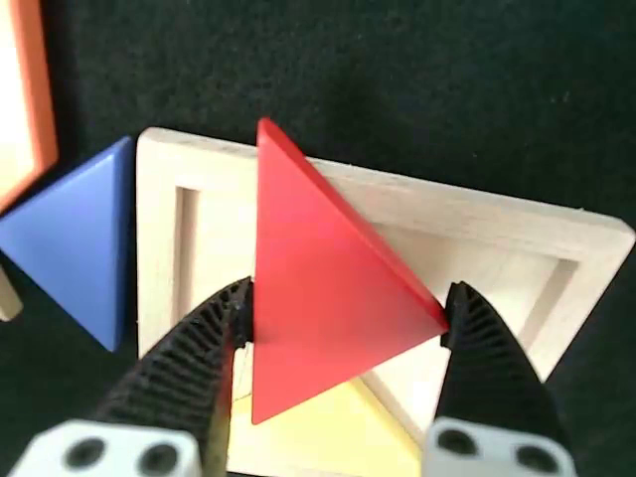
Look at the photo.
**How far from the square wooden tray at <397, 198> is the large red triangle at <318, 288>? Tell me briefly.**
Just about 32 mm.

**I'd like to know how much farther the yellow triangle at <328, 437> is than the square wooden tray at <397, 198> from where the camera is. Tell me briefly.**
I'd say 48 mm.

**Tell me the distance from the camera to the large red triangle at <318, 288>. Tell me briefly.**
111 mm, roughly.

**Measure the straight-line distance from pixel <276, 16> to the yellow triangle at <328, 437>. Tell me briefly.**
Somewhere around 141 mm.

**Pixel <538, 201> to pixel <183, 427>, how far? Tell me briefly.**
I'd say 105 mm.

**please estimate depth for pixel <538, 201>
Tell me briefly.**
Maybe 124 mm.

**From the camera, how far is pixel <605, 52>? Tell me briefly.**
It's roughly 105 mm from the lens.

